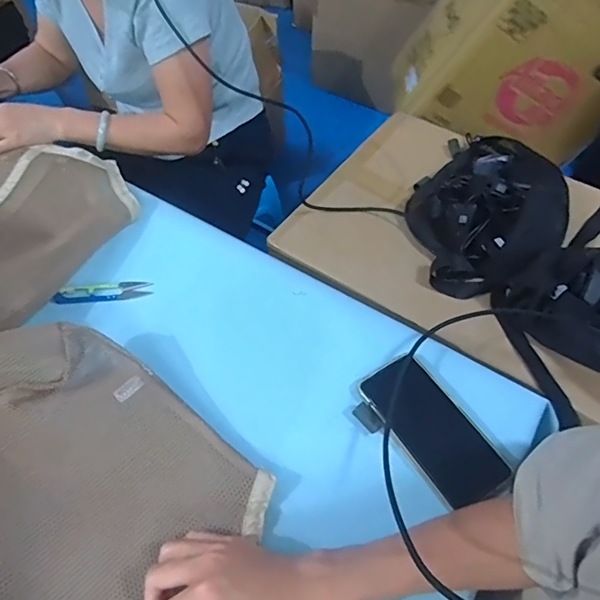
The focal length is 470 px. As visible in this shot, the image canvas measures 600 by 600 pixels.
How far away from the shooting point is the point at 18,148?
2.515 ft

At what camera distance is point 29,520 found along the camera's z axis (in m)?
0.435

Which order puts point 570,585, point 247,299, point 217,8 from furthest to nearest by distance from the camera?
1. point 217,8
2. point 247,299
3. point 570,585

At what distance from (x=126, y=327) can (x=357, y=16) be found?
1.732 metres

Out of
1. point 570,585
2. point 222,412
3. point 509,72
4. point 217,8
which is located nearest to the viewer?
point 570,585

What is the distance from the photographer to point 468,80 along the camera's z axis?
3.197 ft

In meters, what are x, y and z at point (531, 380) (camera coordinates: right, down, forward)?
(0.281, 0.098, 0.574)

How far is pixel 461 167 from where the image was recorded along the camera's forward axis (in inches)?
29.56

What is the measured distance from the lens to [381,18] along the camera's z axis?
69.55 inches

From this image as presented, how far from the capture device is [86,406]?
485mm

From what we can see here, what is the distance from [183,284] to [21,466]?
270 millimetres

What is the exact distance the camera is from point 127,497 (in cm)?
46.2

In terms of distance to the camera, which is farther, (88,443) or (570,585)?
(88,443)

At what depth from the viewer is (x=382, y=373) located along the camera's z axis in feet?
1.728

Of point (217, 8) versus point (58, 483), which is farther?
point (217, 8)

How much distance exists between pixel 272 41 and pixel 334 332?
1.406 metres

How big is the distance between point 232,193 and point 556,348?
653 mm

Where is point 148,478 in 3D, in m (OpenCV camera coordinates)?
(-0.151, 0.178, 0.472)

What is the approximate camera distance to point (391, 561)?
1.304 feet

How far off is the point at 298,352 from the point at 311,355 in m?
0.016

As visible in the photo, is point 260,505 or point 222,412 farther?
point 222,412

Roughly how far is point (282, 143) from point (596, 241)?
1258mm

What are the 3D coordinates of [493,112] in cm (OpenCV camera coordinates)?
(42.2, -40.7, 102.9)
